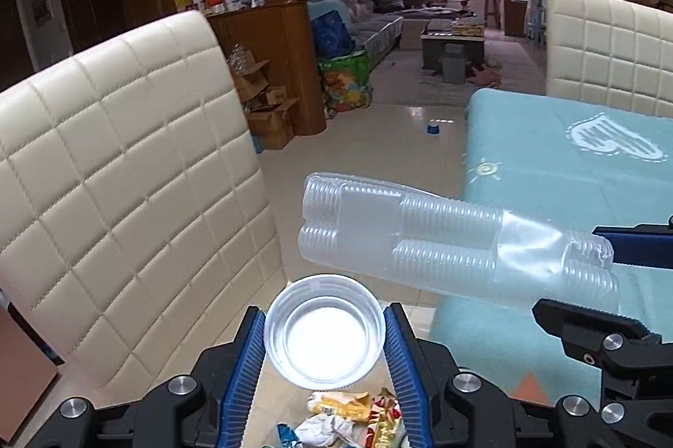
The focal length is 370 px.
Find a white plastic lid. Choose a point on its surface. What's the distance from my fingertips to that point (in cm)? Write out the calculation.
Where the fingertips would meet: pixel (324, 316), depth ~ 13.1 cm
White plastic lid: pixel (325, 323), depth ~ 13.0 cm
Ahead = object depth - fingertip depth = 13.0 - 13.1 = -0.1 cm
Right of the fingertips ~ 0.1 cm
Down from the fingertips ~ 0.2 cm
Distance = sqrt(ahead**2 + right**2 + down**2) = sqrt((-0.1)**2 + 0.1**2 + 0.2**2) = 0.2 cm
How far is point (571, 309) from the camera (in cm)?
11.6
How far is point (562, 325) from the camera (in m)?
0.120
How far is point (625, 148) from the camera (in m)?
0.378
